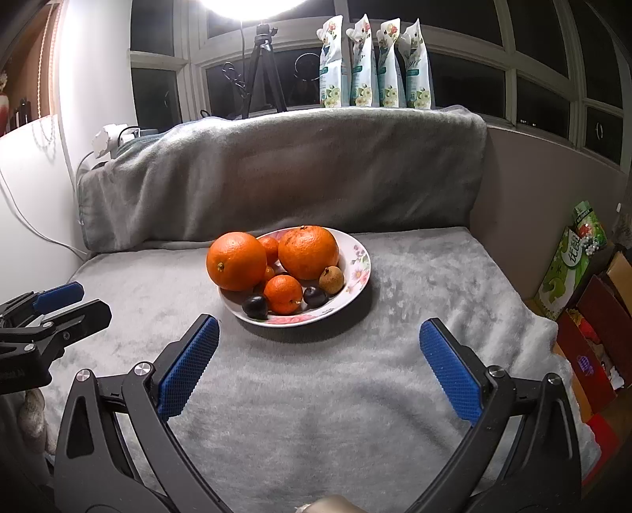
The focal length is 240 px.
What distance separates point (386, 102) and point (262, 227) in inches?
14.49

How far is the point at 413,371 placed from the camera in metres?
0.18

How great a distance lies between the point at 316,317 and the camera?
0.21 meters

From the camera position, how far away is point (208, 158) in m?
0.32

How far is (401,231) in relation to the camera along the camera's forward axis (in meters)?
0.38

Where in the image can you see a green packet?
(573, 257)

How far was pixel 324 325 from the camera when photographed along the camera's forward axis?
0.24 m

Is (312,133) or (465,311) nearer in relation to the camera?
(465,311)

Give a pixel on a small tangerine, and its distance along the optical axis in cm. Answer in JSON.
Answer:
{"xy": [283, 294], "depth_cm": 23.8}

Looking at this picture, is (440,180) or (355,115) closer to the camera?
(355,115)

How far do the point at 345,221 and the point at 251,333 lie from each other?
0.740 feet

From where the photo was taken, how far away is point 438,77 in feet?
2.72

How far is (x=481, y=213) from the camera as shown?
361 mm

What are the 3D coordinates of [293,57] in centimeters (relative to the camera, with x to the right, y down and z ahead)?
(-16.4, -131.8, 128.3)

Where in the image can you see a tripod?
(264, 40)

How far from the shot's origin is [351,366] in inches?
7.59

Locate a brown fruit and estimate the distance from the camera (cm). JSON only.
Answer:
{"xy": [331, 279], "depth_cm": 25.6}

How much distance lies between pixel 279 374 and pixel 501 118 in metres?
1.47

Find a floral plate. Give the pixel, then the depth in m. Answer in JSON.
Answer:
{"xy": [362, 276], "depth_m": 0.256}

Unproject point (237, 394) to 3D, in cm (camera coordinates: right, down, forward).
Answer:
(-6.9, 12.6, 17.4)

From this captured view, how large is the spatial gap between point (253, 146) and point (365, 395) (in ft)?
1.08

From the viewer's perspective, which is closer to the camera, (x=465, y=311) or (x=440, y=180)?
(x=465, y=311)
